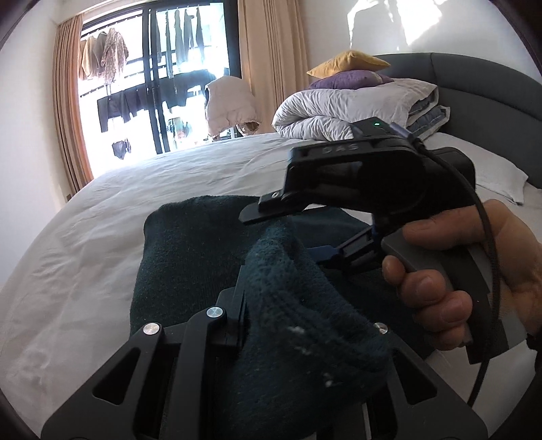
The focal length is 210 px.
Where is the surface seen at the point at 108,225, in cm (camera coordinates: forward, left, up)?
(37.1, 35.4, -1.2)

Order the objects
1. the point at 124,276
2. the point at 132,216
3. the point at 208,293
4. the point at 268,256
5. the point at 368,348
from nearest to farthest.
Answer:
1. the point at 368,348
2. the point at 268,256
3. the point at 208,293
4. the point at 124,276
5. the point at 132,216

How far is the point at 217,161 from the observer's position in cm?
69.6

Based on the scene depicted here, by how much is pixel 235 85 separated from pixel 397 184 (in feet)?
6.234

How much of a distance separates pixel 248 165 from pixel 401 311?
56.0 centimetres

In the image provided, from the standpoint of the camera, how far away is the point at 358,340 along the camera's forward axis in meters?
0.064

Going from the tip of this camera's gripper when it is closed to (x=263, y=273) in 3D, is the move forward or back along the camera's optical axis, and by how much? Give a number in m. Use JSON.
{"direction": "back", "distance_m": 0.037}

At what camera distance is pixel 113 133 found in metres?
2.125

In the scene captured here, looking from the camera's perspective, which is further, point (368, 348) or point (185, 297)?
point (185, 297)

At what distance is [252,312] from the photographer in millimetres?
79

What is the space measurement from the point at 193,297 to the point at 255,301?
8.1 cm

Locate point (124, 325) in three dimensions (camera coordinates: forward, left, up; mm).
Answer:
(171, 157, -115)

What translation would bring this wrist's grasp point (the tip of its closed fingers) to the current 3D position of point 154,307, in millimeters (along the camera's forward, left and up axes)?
(4, 85, -31)

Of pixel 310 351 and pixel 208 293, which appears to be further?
pixel 208 293

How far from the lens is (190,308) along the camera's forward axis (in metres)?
0.133

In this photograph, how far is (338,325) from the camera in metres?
0.070

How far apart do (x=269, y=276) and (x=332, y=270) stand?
11.5 cm

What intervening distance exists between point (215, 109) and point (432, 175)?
1.814 meters

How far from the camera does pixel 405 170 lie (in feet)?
0.253

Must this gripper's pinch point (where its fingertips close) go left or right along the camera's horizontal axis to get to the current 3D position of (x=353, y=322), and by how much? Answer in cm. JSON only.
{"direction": "right", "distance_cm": 3.3}

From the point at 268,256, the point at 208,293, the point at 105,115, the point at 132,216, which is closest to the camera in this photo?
the point at 268,256

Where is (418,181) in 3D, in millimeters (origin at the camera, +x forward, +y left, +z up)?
(77, -69, 18)

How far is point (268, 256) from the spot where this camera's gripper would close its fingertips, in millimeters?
32

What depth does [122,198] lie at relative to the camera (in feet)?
1.668

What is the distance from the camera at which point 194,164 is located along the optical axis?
0.706 meters

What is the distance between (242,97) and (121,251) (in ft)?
5.667

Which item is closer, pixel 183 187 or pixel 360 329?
pixel 360 329
